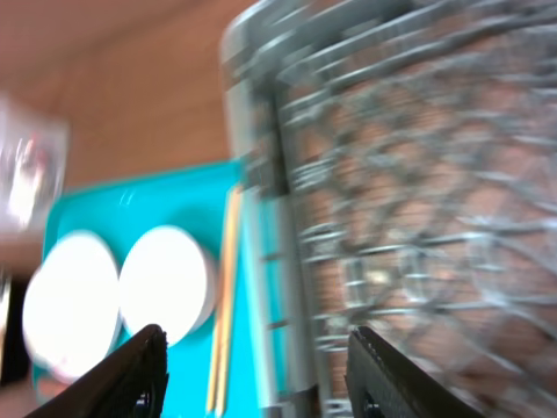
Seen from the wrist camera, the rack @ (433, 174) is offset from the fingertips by 15 cm right.
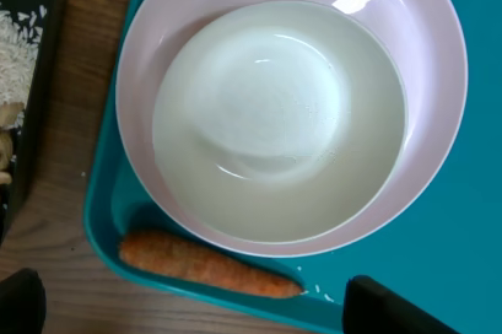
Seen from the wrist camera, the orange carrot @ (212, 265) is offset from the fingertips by 1 cm right.
